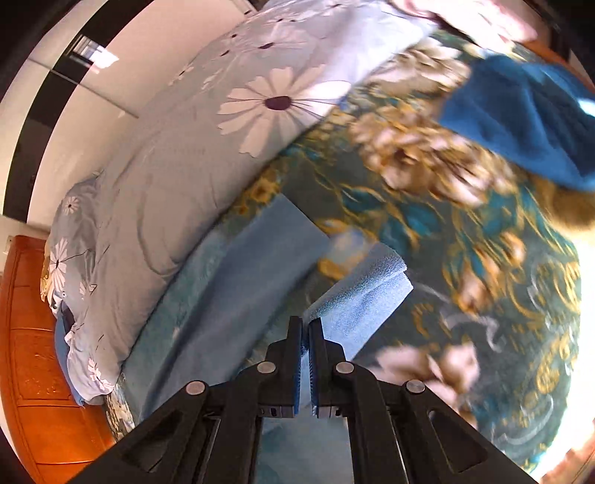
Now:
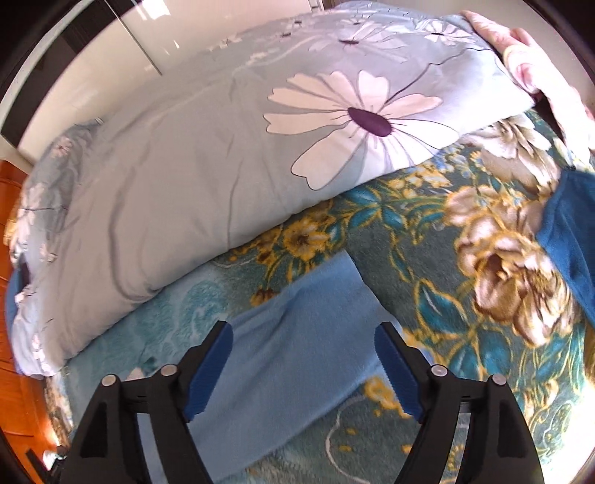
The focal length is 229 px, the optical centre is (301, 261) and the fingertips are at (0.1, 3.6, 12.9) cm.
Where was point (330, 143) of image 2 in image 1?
[258, 127]
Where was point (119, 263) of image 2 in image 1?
[150, 255]
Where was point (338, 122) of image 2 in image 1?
[260, 112]
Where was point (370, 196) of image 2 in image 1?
[297, 148]
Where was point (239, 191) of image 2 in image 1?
[214, 175]
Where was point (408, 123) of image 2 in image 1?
[306, 91]
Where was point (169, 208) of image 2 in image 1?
[175, 201]
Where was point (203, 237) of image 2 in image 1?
[201, 212]
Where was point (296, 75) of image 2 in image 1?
[232, 89]
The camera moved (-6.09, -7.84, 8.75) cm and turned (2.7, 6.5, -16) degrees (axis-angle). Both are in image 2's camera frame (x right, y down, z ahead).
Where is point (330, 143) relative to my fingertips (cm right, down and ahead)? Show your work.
Match in image 1: (258, 127)
Lens distortion: large, but it mostly cancels out here
Without the rotation = (258, 127) rotated by (-2.7, -6.5, 16) degrees = (270, 129)
Parallax in x = 270 − 330 = -60 px
Pixels from centre = 270 − 301 = -31 px
Depth = (focal length × move right − pixels from centre × move ahead) ÷ parallax = (229 × (-6.09) − (-31) × 8.75) ÷ (-60) = (-1394.61 − (-271.25)) ÷ (-60) = -1123.36 ÷ (-60) = 18.7 cm
Right of the camera ≈ 2.6 cm
Down from the camera ≈ -10.7 cm
From the fingertips = (right, down, depth) − fingertips = (2.6, -10.7, 18.7) − (0.1, 3.6, 12.9) = (2.5, -14.3, 5.8) cm
Is that point where the fingertips would close? no
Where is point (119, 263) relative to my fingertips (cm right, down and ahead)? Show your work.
Match in image 1: (150, 255)
Lens distortion: too large to triangulate
Depth ≈ 22.4 cm
Right of the camera ≈ -23.2 cm
Down from the camera ≈ 0.2 cm
From the fingertips = (right, down, depth) − fingertips = (-23.2, 0.2, 22.4) − (0.1, 3.6, 12.9) = (-23.3, -3.4, 9.5) cm
Is that point where the fingertips would close? no
